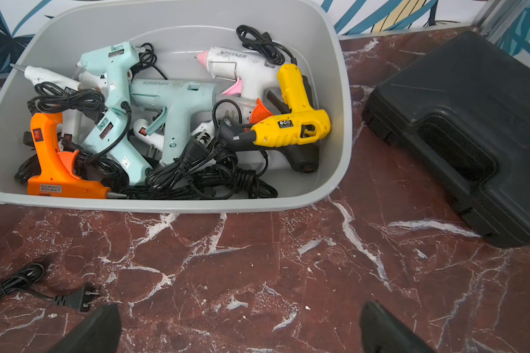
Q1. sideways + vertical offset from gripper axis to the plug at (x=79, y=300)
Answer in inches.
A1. 7.8 in to the left / 7.3 in down

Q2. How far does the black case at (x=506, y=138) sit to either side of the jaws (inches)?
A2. 12.2 in to the right

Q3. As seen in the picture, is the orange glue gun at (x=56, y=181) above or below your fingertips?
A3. above

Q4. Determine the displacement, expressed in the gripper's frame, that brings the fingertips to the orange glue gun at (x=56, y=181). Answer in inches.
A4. 9.3 in to the left / 2.8 in down / 8.8 in forward

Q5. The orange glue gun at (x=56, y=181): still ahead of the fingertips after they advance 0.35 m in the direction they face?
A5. nope

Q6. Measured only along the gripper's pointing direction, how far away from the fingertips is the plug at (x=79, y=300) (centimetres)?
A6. around 15.2 cm

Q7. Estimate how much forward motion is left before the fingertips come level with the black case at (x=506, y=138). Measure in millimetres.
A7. around 220 mm

